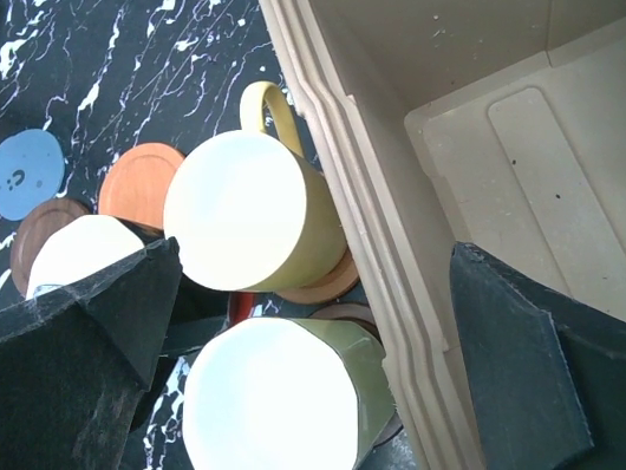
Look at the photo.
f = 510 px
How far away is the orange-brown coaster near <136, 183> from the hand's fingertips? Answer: Close to 30.0 cm.
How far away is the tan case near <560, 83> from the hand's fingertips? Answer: Close to 23.9 cm.
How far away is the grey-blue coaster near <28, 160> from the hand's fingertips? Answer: Close to 41.3 cm.
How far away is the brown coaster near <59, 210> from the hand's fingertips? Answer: Close to 35.7 cm.
